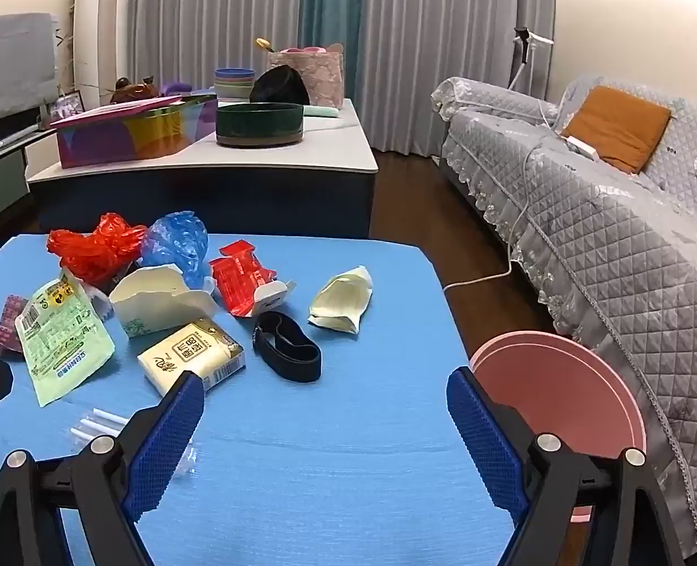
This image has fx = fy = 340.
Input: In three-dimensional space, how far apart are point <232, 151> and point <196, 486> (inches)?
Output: 16.9 inches
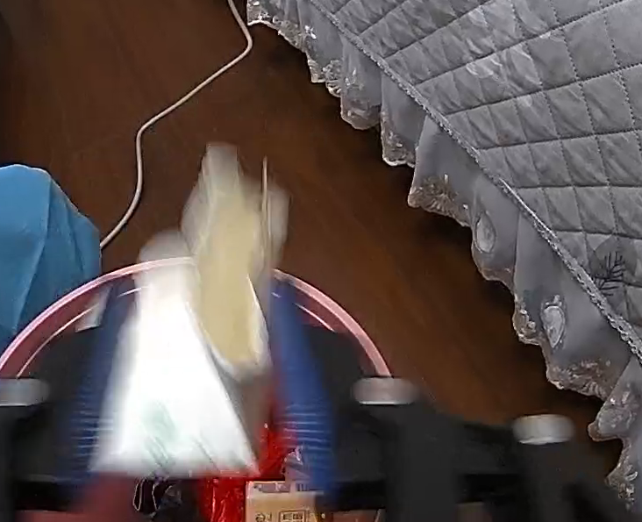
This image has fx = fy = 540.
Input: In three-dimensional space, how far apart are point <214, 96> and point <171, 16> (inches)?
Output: 12.6 inches
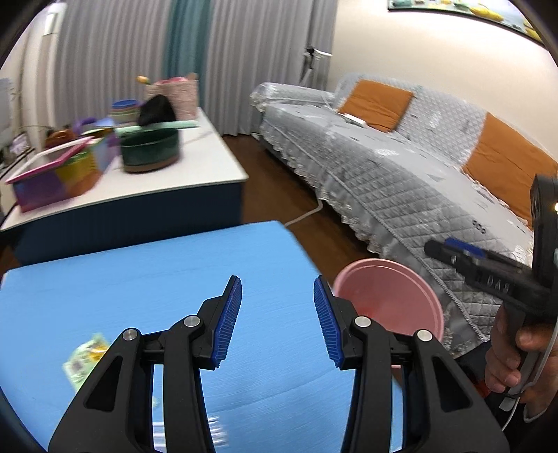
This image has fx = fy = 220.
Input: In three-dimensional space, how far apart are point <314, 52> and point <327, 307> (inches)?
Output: 91.8 inches
